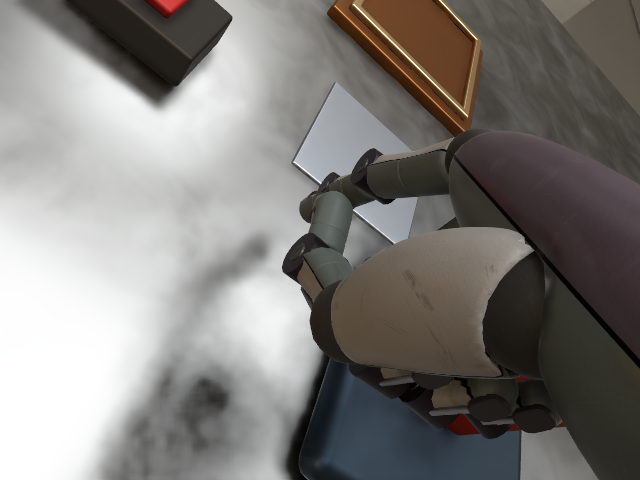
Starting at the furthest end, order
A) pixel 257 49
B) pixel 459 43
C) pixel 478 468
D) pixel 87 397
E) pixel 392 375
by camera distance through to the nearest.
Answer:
pixel 459 43, pixel 257 49, pixel 478 468, pixel 87 397, pixel 392 375

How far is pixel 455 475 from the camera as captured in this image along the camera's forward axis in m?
0.227

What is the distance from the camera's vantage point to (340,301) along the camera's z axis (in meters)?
0.114

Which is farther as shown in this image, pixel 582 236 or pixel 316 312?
pixel 316 312

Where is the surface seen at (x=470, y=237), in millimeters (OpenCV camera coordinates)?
(28, 0, 89)

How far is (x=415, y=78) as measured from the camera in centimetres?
38.0

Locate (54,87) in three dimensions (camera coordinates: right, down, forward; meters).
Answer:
(-0.113, -0.065, 0.205)

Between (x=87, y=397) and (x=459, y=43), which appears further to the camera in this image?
(x=459, y=43)

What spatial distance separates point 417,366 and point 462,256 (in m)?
0.027

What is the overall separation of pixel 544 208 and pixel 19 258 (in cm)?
17.0

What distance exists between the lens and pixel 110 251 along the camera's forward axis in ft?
0.627

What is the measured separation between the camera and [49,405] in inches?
6.25

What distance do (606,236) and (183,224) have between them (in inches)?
6.99

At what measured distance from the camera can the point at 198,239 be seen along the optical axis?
0.712 ft

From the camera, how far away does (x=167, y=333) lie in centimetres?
19.2

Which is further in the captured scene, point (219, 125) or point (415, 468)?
point (219, 125)

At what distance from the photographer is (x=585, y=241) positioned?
7.3cm

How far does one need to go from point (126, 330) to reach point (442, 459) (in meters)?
0.154

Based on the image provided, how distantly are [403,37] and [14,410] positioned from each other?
14.49 inches

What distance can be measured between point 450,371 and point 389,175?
0.267ft

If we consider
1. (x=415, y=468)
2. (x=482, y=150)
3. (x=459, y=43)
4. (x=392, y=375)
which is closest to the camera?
(x=482, y=150)

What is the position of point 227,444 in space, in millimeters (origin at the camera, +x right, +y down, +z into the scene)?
(-36, 80, 188)

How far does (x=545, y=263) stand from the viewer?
3.05 inches
